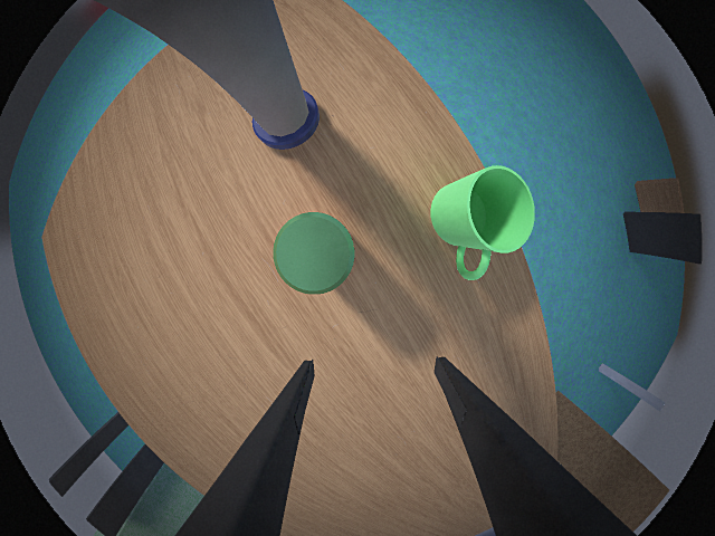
est. distance the surface at (x=230, y=159) to the mug at (x=489, y=211) ... 36 centimeters
distance the surface at (x=334, y=341) to the can at (x=313, y=252) ... 18 centimeters
the mug at (x=489, y=211)/the can at (x=313, y=252) closer to camera ... the can
distance between the surface at (x=404, y=491) and the surface at (x=441, y=93) ... 148 centimeters
estimated depth of the surface at (x=230, y=159) ... 28 centimeters
true distance the surface at (x=517, y=112) to the surface at (x=265, y=239) ... 140 centimeters
nearer to lens (the surface at (x=397, y=314) / the surface at (x=404, y=491)) ... the surface at (x=397, y=314)
the surface at (x=265, y=239) observed depth ... 30 centimeters
